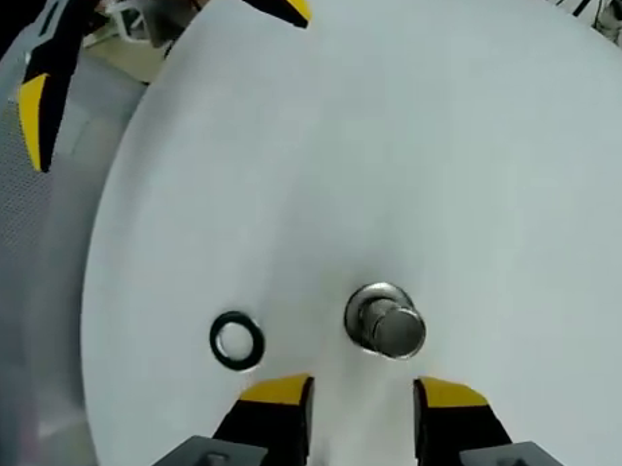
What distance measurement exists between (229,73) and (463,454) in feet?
0.839

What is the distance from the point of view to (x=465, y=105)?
0.542 feet

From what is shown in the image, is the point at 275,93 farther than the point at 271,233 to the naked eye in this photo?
Yes

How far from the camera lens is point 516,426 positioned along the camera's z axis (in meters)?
0.117

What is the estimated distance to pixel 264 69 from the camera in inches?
7.56

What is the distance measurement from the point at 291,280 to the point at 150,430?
0.162 m

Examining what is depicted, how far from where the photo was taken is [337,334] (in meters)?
0.147

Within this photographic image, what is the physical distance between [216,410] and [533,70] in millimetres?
363

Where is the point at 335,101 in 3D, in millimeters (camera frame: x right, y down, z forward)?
(14, -88, 177)

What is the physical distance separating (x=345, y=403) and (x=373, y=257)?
0.084 m

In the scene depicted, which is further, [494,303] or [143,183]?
[143,183]

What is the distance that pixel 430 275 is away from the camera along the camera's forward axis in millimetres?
147

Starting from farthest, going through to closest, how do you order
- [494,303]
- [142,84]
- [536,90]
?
[142,84]
[536,90]
[494,303]

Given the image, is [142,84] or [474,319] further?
[142,84]

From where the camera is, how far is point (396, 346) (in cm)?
8.1

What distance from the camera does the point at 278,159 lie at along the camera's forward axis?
0.567 ft

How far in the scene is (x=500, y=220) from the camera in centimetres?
14.7

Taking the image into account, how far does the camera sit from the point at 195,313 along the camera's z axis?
0.161 m

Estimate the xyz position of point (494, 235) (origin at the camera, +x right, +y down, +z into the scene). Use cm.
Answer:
(10.9, -0.1, 14.5)

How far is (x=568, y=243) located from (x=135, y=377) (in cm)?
32.0

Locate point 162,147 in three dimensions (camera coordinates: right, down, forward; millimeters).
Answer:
(-115, -66, 191)

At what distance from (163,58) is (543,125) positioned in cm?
34.3

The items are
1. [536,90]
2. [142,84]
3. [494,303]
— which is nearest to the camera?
[494,303]
